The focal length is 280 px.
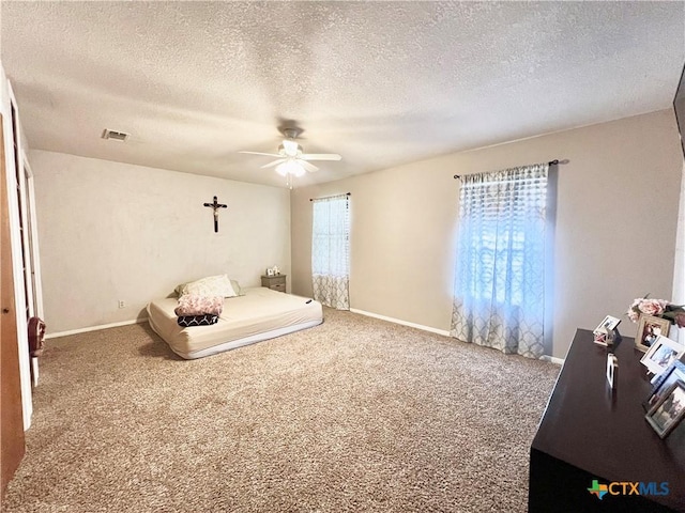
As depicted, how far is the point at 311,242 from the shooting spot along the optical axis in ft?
18.5

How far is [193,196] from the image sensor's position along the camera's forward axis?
4.81 meters

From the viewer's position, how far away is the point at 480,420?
6.66ft

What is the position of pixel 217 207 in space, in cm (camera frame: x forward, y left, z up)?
(506, 224, 87)

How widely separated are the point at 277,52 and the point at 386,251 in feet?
10.4

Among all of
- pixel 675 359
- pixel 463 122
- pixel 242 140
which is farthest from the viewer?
pixel 242 140

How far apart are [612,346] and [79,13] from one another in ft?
11.0

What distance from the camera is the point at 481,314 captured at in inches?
134

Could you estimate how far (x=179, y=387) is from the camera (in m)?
2.48

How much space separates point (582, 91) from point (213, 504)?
3.52 metres

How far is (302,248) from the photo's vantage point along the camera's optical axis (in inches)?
233

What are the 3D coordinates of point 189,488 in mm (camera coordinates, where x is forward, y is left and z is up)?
(1483, 802, -1225)

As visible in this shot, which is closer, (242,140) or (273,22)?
(273,22)

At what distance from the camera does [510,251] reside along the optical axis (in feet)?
10.3

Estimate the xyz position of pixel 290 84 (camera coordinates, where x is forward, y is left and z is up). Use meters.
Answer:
(2.02, 0.37, 1.23)

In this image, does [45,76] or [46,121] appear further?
[46,121]

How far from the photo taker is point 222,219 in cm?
516

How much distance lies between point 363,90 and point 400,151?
1.55m

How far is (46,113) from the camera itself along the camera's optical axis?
2512 millimetres

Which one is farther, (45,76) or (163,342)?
(163,342)

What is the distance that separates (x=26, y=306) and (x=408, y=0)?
3411mm

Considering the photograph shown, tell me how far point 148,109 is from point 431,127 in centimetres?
258

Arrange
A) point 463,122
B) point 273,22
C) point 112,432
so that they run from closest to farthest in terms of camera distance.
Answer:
point 273,22, point 112,432, point 463,122
